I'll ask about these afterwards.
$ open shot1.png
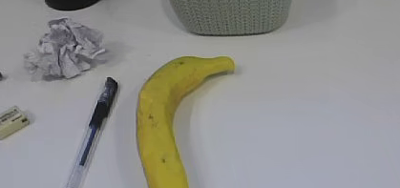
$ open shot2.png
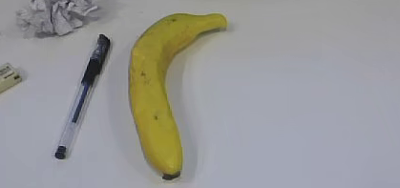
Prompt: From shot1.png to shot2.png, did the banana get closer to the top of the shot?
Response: yes

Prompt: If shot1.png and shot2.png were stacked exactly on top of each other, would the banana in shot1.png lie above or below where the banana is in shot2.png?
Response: below

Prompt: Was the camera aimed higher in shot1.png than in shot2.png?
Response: yes

